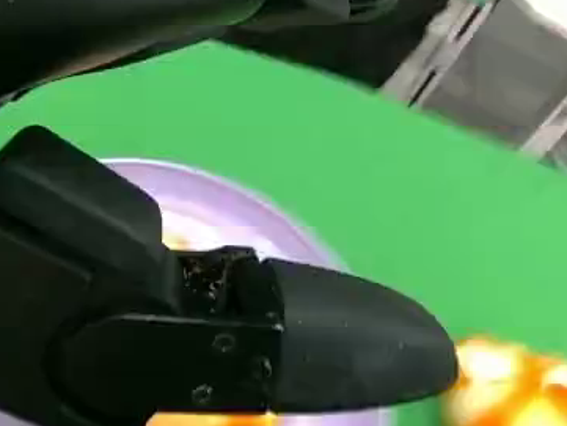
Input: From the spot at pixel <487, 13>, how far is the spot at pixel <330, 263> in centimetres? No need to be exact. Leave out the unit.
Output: 82
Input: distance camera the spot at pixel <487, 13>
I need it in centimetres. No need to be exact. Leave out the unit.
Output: 100
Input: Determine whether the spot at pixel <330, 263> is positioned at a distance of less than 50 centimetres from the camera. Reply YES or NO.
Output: YES.
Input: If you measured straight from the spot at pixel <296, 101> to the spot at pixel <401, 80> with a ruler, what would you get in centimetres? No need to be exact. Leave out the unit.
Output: 62
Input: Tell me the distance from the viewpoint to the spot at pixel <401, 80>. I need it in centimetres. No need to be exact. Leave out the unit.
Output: 108
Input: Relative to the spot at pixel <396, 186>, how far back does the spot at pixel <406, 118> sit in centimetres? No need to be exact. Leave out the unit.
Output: 10
